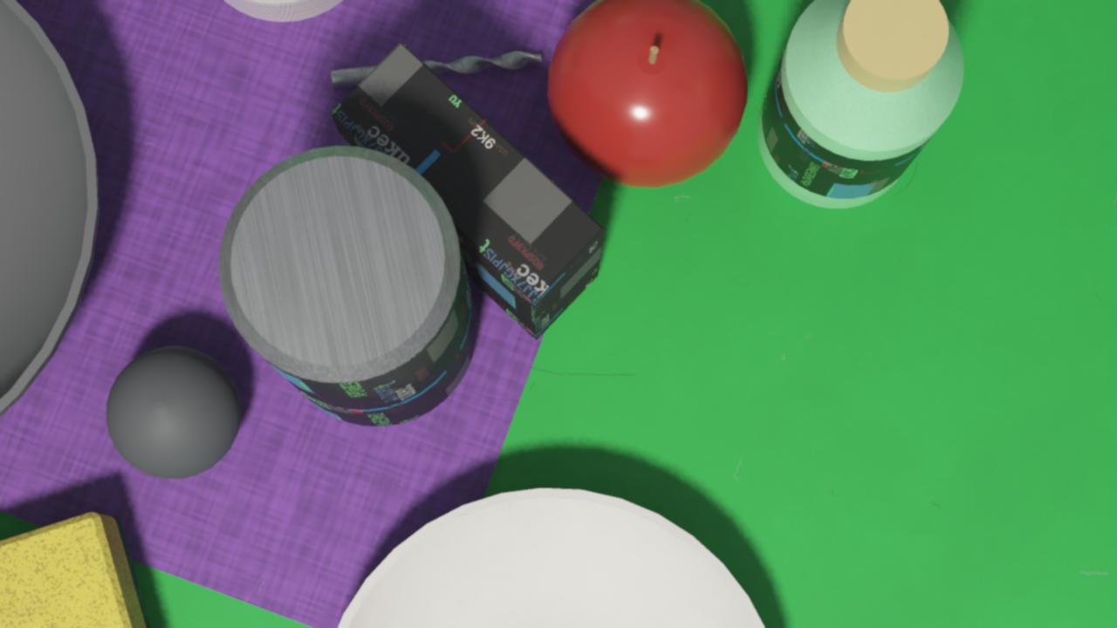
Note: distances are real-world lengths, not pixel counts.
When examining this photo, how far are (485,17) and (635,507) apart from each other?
18.1 centimetres

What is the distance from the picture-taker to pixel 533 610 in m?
0.592

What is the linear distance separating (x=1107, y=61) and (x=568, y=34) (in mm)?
194

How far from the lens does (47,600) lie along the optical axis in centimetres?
56.6

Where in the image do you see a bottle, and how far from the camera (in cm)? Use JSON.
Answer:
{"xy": [858, 97], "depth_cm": 53.1}

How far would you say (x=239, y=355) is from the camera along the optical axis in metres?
0.610

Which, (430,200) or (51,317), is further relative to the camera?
(51,317)

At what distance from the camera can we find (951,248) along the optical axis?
61.9 centimetres

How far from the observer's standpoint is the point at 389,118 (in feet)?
1.785

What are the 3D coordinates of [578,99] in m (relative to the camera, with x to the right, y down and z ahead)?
(0.006, -0.068, 0.573)

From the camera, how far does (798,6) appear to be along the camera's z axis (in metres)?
0.633

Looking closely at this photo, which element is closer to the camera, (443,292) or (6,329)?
(443,292)

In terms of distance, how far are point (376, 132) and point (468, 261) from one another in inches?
2.27

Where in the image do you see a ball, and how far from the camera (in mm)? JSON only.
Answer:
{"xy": [174, 412], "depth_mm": 564}

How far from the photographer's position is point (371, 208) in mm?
494

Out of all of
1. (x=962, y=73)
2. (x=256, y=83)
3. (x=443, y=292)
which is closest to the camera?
(x=443, y=292)

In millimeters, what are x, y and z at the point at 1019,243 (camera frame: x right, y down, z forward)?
(157, -24, 619)

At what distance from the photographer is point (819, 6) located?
54.7 centimetres

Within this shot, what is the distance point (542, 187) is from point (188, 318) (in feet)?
0.476
